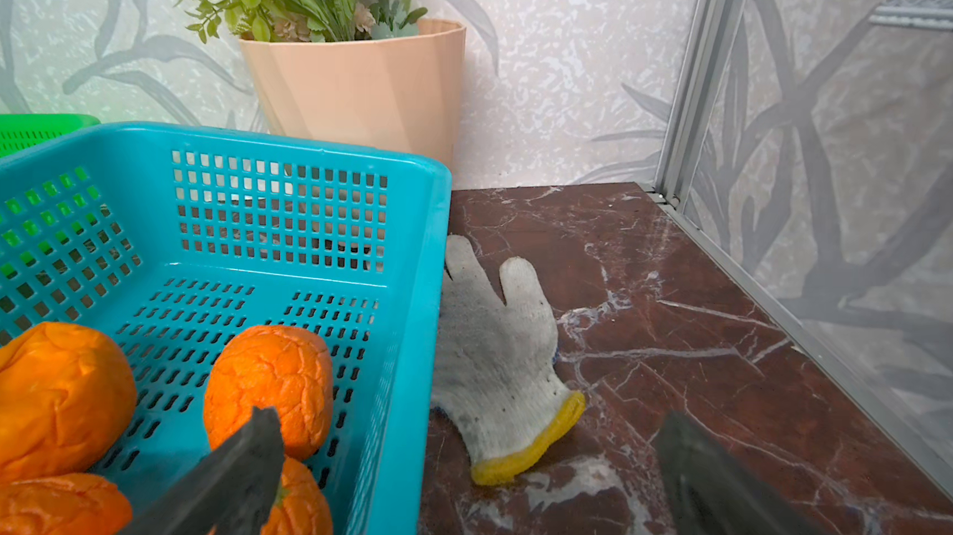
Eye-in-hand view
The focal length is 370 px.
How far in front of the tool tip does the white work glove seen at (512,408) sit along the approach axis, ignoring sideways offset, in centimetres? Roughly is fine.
Around 9 centimetres to go.
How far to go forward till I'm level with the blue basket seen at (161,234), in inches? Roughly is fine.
7 inches forward.
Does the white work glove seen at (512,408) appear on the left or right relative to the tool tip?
Right, no doubt.
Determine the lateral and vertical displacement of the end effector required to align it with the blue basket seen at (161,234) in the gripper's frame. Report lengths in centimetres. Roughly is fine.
To line the gripper up with the blue basket seen at (161,234) in its own frame, it should move 24 centimetres to the left and 6 centimetres down.
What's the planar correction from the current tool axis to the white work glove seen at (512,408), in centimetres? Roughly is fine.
Aligning the claw with the white work glove seen at (512,408) in gripper coordinates takes 3 centimetres to the right and 11 centimetres down.
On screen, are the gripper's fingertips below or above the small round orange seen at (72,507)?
In the photo, the gripper's fingertips are above the small round orange seen at (72,507).
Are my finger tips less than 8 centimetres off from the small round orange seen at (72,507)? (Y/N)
N
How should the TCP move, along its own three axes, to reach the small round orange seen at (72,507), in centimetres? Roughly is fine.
It's 14 centimetres to the left, 6 centimetres down and 1 centimetre forward in the gripper's frame.
